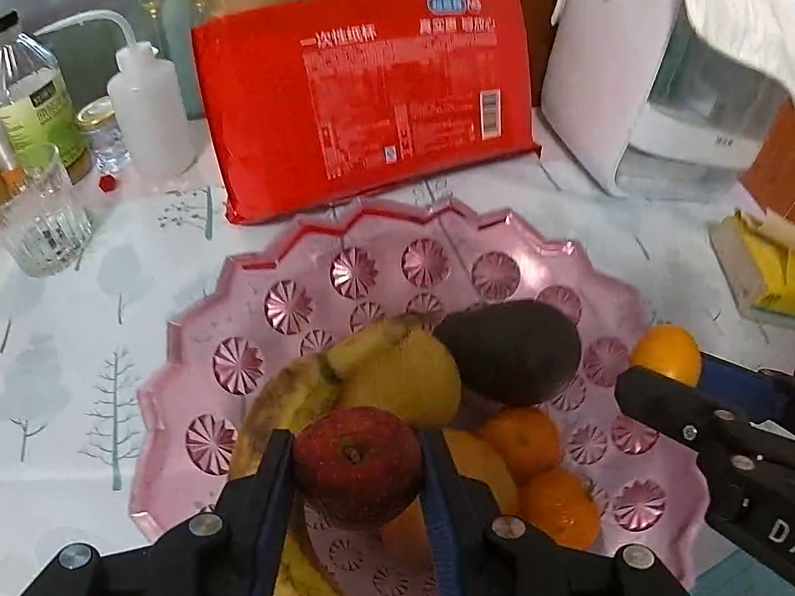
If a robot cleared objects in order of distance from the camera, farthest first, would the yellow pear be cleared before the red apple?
yes

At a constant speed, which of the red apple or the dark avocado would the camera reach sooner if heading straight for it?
the red apple

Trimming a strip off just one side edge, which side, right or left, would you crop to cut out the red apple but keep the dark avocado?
left

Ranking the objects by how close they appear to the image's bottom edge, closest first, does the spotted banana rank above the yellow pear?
yes

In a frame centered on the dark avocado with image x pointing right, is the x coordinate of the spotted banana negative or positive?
negative

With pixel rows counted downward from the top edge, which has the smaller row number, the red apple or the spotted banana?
the red apple

